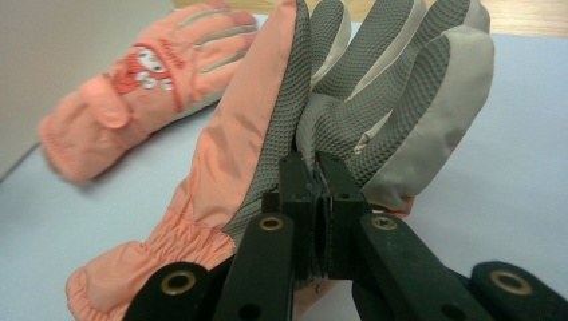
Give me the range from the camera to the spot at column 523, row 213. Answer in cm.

15.0cm.

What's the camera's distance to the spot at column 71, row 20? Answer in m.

0.287m.

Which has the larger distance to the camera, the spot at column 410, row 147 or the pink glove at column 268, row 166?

The pink glove at column 268, row 166.

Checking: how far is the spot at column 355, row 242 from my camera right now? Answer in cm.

7.1cm.

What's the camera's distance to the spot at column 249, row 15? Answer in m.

0.283m.

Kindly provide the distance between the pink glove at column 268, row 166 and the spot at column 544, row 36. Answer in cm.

23.4cm.

